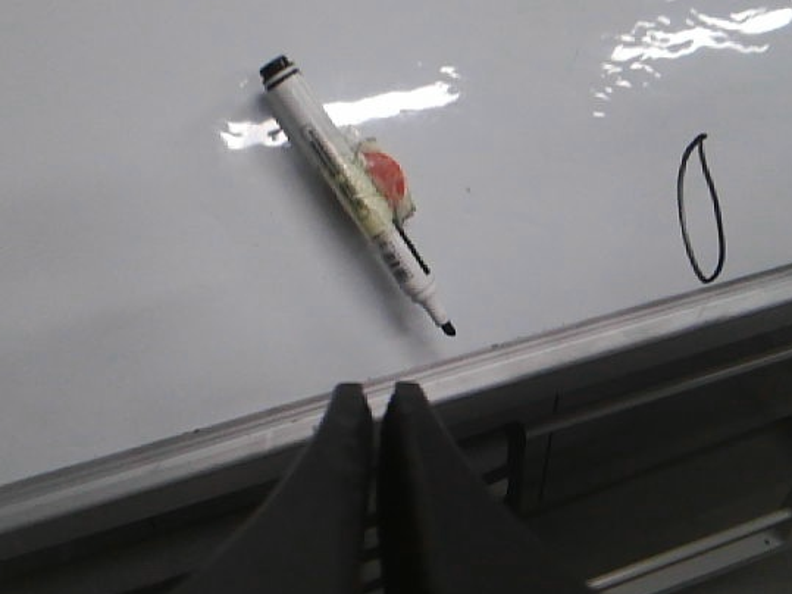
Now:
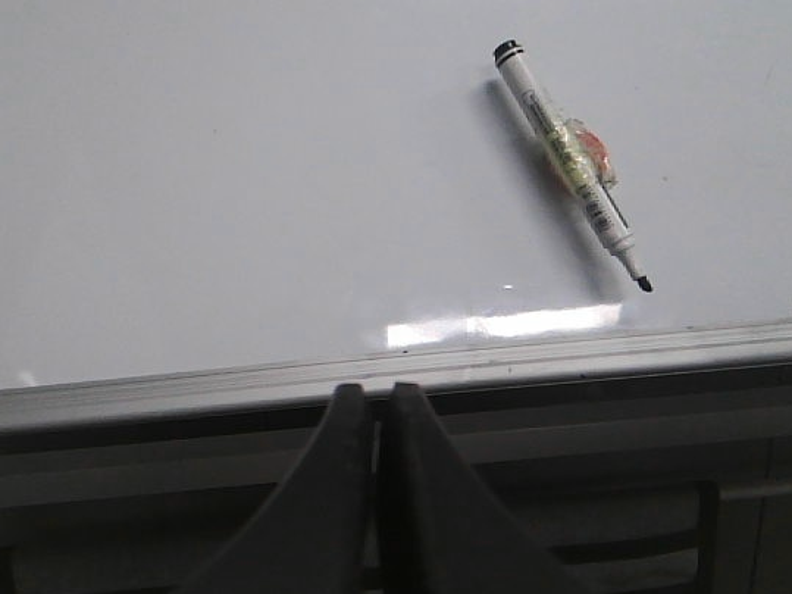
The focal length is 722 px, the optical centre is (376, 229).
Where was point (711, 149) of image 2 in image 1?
[516, 148]
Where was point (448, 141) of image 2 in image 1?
[218, 178]
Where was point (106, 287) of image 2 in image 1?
out of view
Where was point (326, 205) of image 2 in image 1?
[73, 281]
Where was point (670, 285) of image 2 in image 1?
[475, 306]
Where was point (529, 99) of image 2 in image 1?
[309, 135]
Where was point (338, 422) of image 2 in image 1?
on the gripper
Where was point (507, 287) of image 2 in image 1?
[305, 339]
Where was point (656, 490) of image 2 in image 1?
[468, 446]
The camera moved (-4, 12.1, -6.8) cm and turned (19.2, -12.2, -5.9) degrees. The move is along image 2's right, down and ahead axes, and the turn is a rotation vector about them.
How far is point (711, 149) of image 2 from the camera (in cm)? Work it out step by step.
Same point in image 1: (516, 148)
Lens distortion: small
Without the rotation = (516, 148) rotated by (-19.2, 12.2, 5.9) degrees = (687, 422)
Shift in y = 422 − 149 = 273 px
Pixels from centre = 422 − 229 = 193 px
Depth = (focal length × move down − pixels from centre × move ahead) / shift = (722 × 12.1 − 193 × (-6.8)) / 273 = (8736.2 − (-1312.4)) / 273 = 10048.6 / 273 = 36.8 cm
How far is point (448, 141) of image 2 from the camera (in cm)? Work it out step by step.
Same point in image 1: (218, 178)
Lens distortion: small
Without the rotation = (218, 178) rotated by (-19.2, 12.2, 5.9) degrees = (366, 415)
Shift in y = 415 − 141 = 274 px
Pixels from centre = 415 − 229 = 186 px
Depth = (focal length × move down − pixels from centre × move ahead) / shift = (722 × 12.1 − 186 × (-6.8)) / 274 = (8736.2 − (-1264.8)) / 274 = 10001 / 274 = 36.5 cm
